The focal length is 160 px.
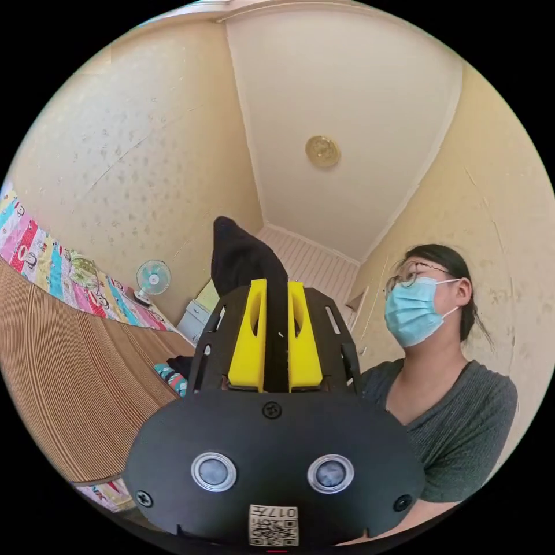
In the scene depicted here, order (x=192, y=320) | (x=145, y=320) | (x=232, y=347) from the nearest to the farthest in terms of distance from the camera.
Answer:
(x=232, y=347) → (x=145, y=320) → (x=192, y=320)

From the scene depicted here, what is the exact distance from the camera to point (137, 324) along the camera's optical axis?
1.135 metres

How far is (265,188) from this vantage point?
2867mm

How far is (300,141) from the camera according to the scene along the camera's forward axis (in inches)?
71.64

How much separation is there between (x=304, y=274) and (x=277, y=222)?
1377 millimetres

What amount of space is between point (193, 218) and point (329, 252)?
2579 millimetres

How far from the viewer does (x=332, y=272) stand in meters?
3.077

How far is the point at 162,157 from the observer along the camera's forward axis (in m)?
1.315

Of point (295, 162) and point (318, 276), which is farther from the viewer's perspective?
point (318, 276)

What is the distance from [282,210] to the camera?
3.143 m

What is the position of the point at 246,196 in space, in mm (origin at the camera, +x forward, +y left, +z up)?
(2829, 628, 1641)

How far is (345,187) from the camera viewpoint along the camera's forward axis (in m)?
2.089

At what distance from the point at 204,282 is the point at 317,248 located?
231.9cm

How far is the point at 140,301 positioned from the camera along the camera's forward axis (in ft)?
4.973

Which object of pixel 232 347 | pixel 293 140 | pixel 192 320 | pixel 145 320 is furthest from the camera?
pixel 192 320

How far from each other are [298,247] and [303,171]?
1.488 m

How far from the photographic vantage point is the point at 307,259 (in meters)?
3.201

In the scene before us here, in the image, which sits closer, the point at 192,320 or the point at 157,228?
the point at 157,228

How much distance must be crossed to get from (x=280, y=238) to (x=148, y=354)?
3096mm

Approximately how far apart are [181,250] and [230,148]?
1790 mm

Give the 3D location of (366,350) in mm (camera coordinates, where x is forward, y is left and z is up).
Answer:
(1303, -802, -614)

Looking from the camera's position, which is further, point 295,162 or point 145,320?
point 295,162

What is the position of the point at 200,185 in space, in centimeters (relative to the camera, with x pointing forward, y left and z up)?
(196.9, 115.6, 142.5)
